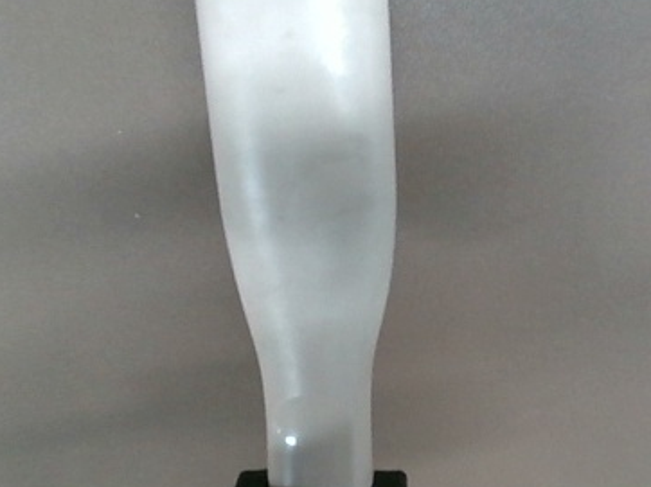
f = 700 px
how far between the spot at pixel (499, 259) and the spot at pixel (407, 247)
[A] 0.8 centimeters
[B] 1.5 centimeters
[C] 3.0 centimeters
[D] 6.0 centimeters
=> [C]
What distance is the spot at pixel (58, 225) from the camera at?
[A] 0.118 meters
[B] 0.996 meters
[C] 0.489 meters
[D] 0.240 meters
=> [D]
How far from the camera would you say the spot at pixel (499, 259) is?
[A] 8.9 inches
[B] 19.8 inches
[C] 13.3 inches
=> [A]
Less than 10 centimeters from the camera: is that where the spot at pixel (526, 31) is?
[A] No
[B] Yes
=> [A]
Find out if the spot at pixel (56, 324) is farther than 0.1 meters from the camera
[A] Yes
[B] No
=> [A]
